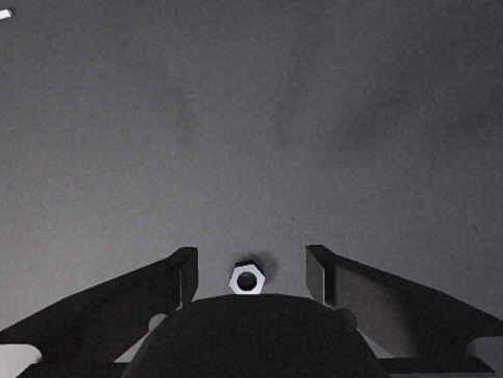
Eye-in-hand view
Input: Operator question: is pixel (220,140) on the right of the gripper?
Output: no
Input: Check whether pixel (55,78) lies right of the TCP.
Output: no
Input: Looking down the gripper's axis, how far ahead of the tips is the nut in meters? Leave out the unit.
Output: 0.095
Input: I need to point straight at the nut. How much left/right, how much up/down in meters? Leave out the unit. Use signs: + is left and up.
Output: 0.002, -0.049
